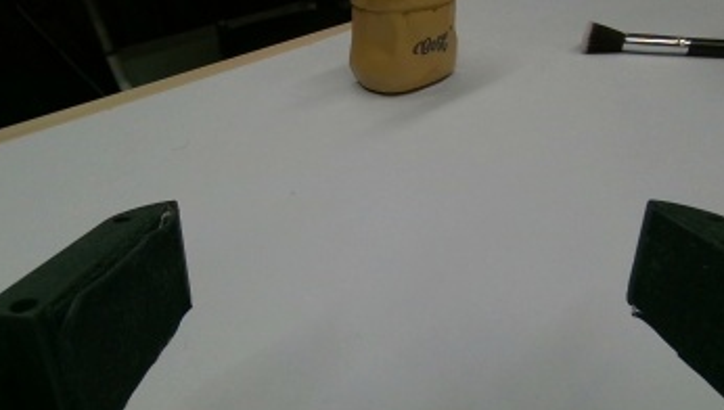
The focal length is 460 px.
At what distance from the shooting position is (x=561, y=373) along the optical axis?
0.147 meters

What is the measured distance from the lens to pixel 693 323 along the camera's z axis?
78 mm

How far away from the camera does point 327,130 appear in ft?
1.020

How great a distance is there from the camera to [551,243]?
0.198m

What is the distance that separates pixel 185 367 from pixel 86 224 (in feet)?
0.424

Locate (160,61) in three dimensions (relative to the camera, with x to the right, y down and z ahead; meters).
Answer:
(-0.691, -0.491, 1.587)

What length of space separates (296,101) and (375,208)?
0.160 metres

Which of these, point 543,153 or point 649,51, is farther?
point 649,51

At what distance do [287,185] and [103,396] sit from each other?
199 millimetres

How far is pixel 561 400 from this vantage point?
0.458 ft

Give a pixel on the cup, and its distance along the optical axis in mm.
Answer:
(404,28), 317 mm

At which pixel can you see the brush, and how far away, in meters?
(697,44), 0.340 meters

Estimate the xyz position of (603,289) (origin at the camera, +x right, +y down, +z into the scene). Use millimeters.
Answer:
(95, 33, 174)

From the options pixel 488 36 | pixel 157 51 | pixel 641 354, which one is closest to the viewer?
pixel 641 354

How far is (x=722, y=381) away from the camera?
7.2 cm

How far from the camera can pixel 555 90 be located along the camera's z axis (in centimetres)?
32.4

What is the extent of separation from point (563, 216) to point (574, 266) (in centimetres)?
3.4

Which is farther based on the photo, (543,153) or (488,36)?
(488,36)

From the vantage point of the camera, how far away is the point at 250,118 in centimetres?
34.2
